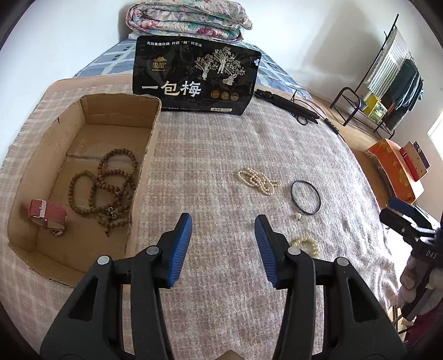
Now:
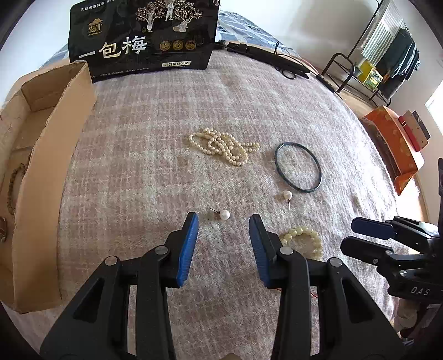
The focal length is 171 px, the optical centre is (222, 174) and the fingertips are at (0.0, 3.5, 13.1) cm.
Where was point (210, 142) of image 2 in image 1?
[251, 178]
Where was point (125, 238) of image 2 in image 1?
[200, 237]
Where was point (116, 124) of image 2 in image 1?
[182, 155]
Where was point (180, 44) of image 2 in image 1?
[227, 95]
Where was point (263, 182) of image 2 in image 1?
[283, 206]
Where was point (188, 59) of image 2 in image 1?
[230, 107]
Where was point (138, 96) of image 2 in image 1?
[195, 135]
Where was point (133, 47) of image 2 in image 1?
[189, 90]
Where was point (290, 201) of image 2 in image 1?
[299, 219]
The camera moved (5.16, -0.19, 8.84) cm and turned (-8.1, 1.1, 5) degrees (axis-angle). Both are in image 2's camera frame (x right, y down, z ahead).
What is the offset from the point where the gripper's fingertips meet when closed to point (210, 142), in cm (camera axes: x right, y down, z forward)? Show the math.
Same point in image 1: (251, 178)
Lens distortion: small
Without the rotation = (251, 178) rotated by (8.1, -1.1, -5) degrees = (247, 151)
Shift in x = 247 − 210 = 37 px
Pixels from centre = 247 − 222 = 25 px
Depth = (focal length × move right − pixels from centre × move ahead) / shift = (171 × 5.16 − 25 × 8.84) / 37 = (882.36 − 221) / 37 = 661.36 / 37 = 17.9 cm
Right of the camera = (x − centre x) × depth / focal length = (210 − 222) × 17.9 / 171 = -1.3 cm
Down from the camera = (y − centre y) × depth / focal length = (142 − 174) × 17.9 / 171 = -3.3 cm
From the fingertips = (right, down, depth) − fingertips = (-1.3, -3.3, 17.9) − (0.0, 3.5, 13.1) = (-1.3, -6.8, 4.8) cm
If I closed now, would that point be between the fingertips? no
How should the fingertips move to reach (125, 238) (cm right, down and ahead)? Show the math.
Same point in image 1: (200, 237)
Lens distortion: too large to triangulate
Depth ≈ 11.4 cm
Right of the camera ≈ -7.8 cm
Down from the camera ≈ 5.1 cm
From the fingertips = (right, down, depth) − fingertips = (-7.8, 5.1, 11.4) − (0.0, 3.5, 13.1) = (-7.8, 1.6, -1.7) cm
If I closed now, would that point be between the fingertips? no
